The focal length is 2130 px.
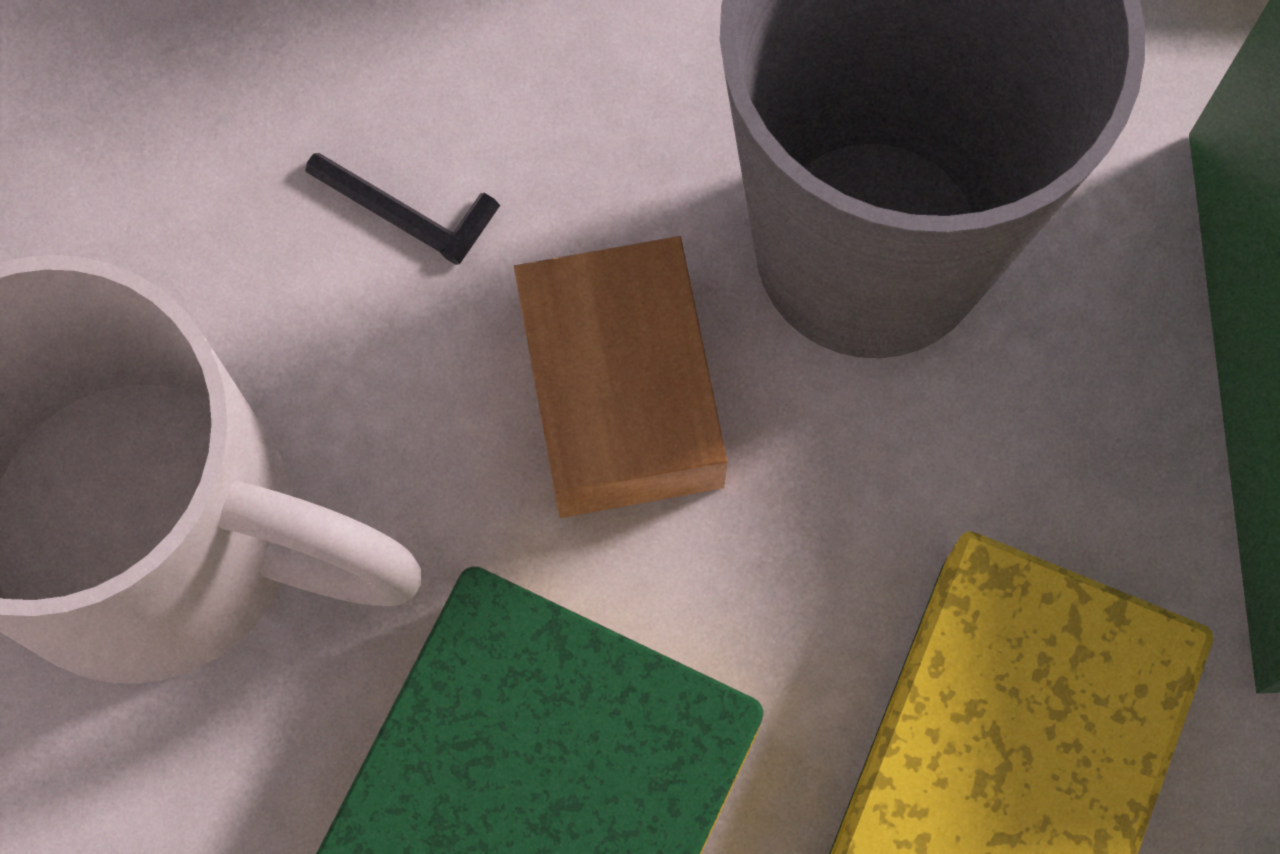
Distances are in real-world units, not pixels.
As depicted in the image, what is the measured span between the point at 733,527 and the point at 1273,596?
0.388ft

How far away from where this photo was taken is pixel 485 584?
1.478 ft

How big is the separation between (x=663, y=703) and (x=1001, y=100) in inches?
5.85

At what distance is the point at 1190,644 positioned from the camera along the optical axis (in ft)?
1.460

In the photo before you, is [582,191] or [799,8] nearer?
[799,8]

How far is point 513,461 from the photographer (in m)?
0.487

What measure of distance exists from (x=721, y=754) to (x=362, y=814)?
75mm

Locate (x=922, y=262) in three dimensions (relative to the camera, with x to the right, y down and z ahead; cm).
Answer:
(5.4, -3.1, 40.4)

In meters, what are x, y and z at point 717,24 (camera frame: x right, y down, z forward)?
(0.019, -0.098, 0.517)

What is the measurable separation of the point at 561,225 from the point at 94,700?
152 mm

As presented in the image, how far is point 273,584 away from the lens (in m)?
0.473

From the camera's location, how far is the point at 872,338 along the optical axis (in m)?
0.473

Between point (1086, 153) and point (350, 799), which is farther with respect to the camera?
point (350, 799)

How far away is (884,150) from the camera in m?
0.503

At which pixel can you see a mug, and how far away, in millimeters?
(133, 475), 483 millimeters

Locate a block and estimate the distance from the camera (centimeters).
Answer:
[621,376], 46.7 centimeters

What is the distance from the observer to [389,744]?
441mm

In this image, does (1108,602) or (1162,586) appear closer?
(1108,602)

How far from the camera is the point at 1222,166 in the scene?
0.480m
